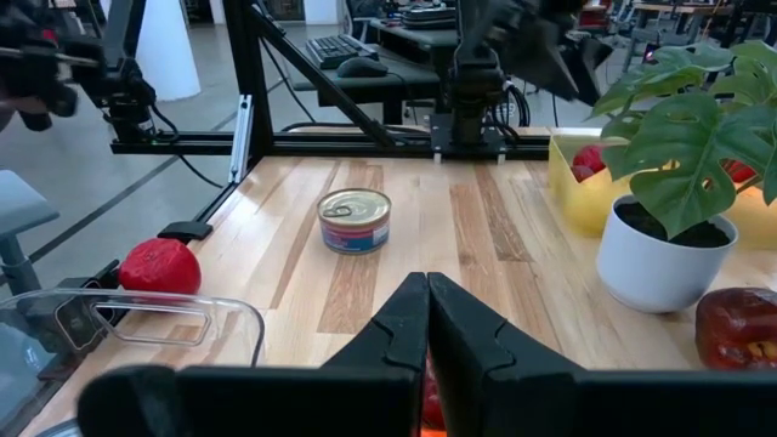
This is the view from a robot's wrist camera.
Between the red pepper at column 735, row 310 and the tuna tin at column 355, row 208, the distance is 35 centimeters.
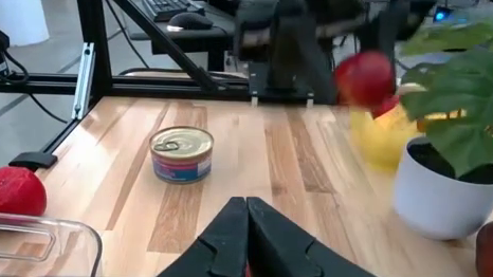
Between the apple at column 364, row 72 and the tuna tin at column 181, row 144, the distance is 25 centimeters.
